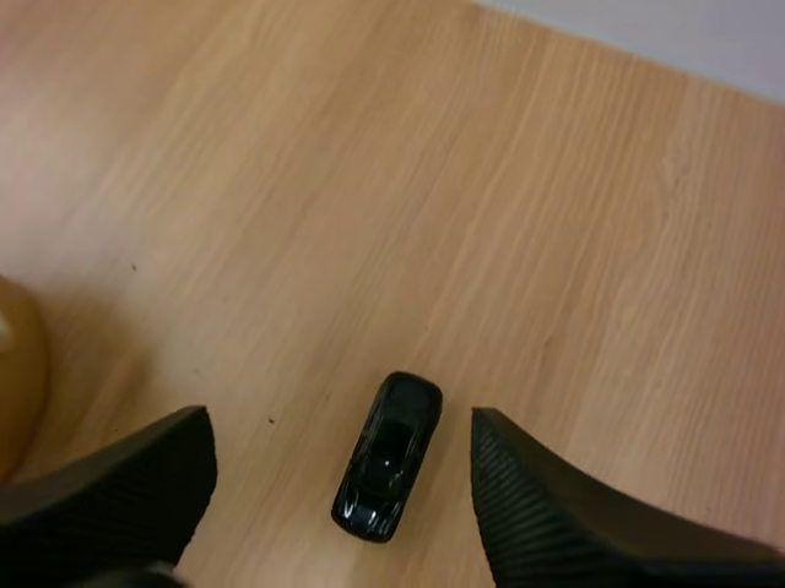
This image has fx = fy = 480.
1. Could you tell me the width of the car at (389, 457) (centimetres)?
2.7 cm.
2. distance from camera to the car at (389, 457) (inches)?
7.4 in.
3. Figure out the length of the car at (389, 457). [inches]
2.6 in.
